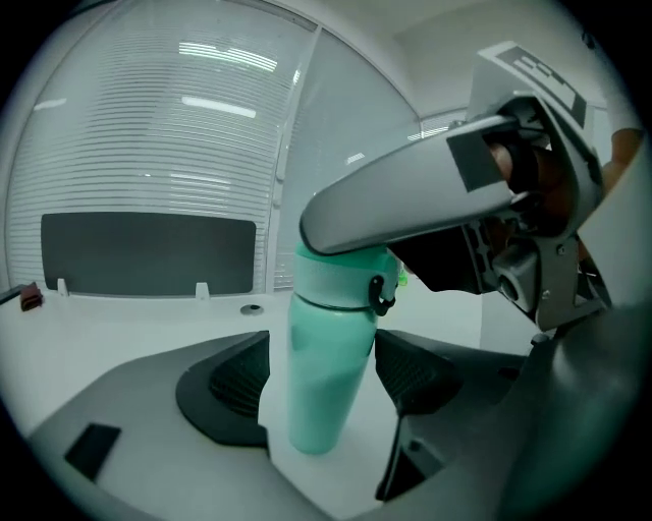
the depth at pixel (213, 284)? No need to be exact.
42 cm
Order pixel (388, 323) and pixel (261, 358) by distance to the camera: which is closest?
pixel (261, 358)
Seen from the camera, which is farther off, pixel (230, 340) or pixel (194, 191)?
pixel (194, 191)
how far apart pixel (213, 284) and pixel (388, 323)
No need to be exact.
55 cm
